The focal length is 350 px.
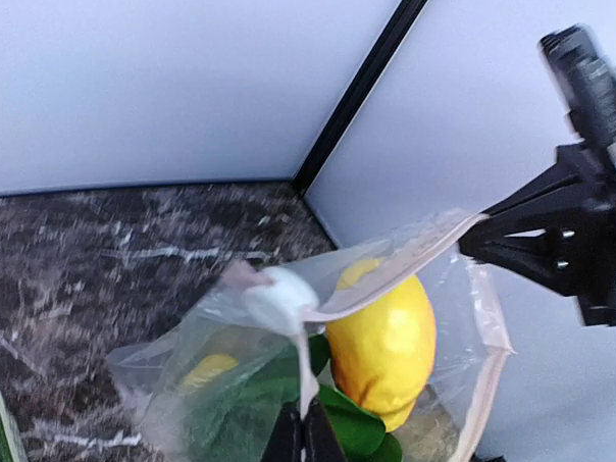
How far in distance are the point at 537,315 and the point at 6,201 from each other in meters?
0.830

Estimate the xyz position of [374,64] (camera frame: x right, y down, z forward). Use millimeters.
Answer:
(131, -320, 616)

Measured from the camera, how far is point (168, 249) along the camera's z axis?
1.610 ft

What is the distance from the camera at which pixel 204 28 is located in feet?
1.375

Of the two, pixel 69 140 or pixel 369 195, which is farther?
pixel 369 195

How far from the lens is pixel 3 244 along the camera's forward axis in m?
0.347

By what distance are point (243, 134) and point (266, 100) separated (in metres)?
0.076

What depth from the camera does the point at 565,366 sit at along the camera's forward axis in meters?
0.418

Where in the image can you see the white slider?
(276, 295)

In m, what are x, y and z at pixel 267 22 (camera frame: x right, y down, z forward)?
(-0.059, -0.315, 0.465)

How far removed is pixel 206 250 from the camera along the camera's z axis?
526mm

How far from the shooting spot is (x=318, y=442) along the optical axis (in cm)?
6.9

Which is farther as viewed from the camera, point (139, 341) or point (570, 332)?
point (570, 332)

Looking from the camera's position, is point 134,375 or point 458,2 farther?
point 458,2

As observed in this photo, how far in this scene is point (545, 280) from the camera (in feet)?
0.565

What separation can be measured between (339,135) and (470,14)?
36.5cm

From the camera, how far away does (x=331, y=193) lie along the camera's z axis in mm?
767

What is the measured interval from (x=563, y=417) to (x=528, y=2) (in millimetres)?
675
